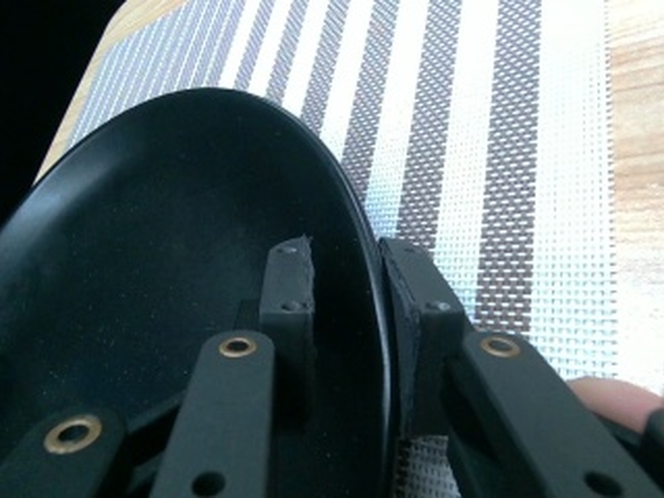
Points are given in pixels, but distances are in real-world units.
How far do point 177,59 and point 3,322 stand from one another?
0.525 ft

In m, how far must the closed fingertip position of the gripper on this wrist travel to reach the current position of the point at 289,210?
0.023

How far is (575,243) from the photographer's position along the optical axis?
0.098 m

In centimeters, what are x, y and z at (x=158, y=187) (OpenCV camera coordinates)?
(-6.9, -2.4, 17.5)

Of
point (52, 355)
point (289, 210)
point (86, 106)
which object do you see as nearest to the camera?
point (289, 210)

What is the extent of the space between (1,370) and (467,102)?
0.687 feet

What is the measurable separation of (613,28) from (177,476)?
0.132 meters

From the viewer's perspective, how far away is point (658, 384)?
7.2 centimetres

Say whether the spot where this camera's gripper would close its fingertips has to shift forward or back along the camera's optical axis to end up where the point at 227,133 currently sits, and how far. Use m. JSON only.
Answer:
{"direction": "forward", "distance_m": 0.037}

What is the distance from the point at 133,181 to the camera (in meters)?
0.182

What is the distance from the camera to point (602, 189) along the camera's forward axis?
0.099 meters

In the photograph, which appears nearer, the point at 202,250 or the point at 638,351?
the point at 638,351

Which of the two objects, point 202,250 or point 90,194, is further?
point 90,194

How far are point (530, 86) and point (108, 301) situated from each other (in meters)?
0.163

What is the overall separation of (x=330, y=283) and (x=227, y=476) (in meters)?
0.055

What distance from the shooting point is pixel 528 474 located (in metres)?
0.050

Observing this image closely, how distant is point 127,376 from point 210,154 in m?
0.084

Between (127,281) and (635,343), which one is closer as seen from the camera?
(635,343)

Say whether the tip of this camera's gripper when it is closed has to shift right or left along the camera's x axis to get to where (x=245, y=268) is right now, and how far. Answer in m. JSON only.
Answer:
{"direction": "left", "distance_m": 0.028}

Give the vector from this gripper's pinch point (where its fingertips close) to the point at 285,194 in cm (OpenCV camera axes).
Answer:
(-1.5, -2.2, 1.0)

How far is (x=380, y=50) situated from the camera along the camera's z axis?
155mm

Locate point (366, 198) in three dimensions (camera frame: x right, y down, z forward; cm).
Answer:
(1.0, -1.5, 13.4)

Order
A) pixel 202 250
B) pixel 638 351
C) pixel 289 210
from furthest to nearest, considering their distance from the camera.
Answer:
1. pixel 202 250
2. pixel 289 210
3. pixel 638 351

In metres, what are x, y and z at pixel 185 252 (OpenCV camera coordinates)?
(-0.053, 0.001, 0.161)

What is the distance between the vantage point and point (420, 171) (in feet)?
0.416

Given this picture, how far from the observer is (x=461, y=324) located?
72 millimetres

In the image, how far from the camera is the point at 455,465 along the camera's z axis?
0.069 metres
